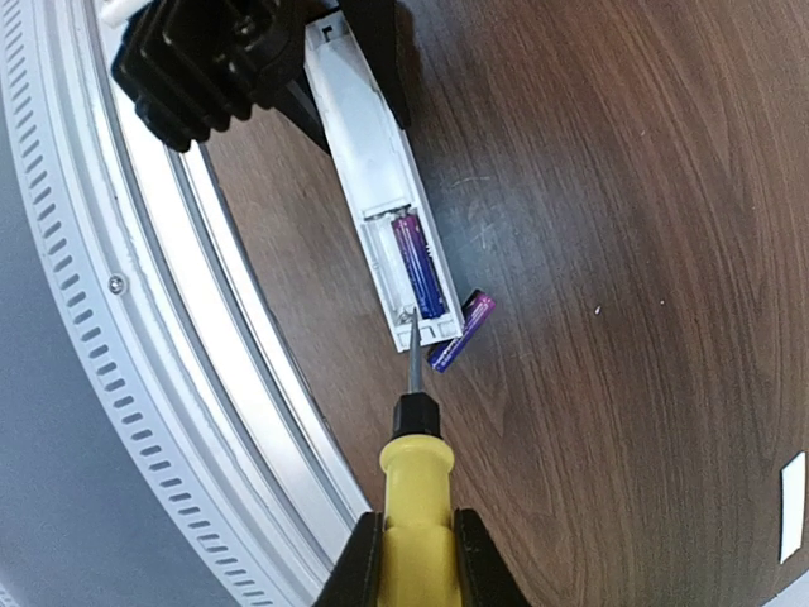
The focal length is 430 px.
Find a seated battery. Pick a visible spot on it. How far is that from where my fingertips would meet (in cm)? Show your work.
Where the fingertips would meet: at (417, 530), depth ≈ 9.2 cm
Seated battery: at (420, 266), depth ≈ 17.2 cm
Ahead = object depth - fingertip depth = 17.2 - 9.2 = 8.0 cm
Right of the fingertips ≈ 0.2 cm
Down from the fingertips ≈ -6.8 cm
Total distance = sqrt(ahead^2 + right^2 + down^2) = sqrt(8.0^2 + 0.2^2 + (-6.8)^2) = 10.5 cm
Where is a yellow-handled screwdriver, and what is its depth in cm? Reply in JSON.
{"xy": [415, 481], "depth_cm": 9.1}
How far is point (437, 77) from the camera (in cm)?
18.6
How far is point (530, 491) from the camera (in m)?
0.227
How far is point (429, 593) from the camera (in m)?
0.061
